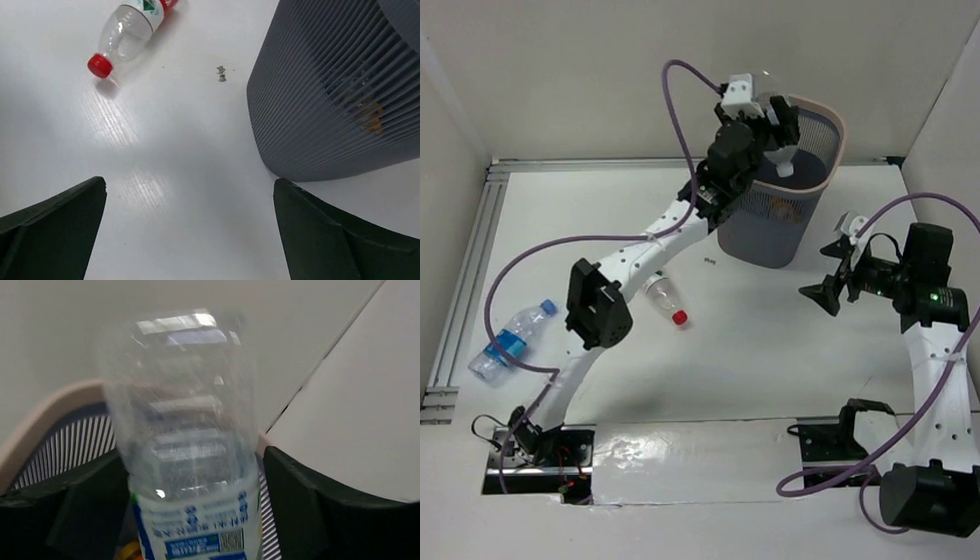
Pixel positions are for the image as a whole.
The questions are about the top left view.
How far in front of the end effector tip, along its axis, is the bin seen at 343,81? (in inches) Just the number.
3.9
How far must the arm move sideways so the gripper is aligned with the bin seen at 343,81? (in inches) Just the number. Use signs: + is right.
4.5
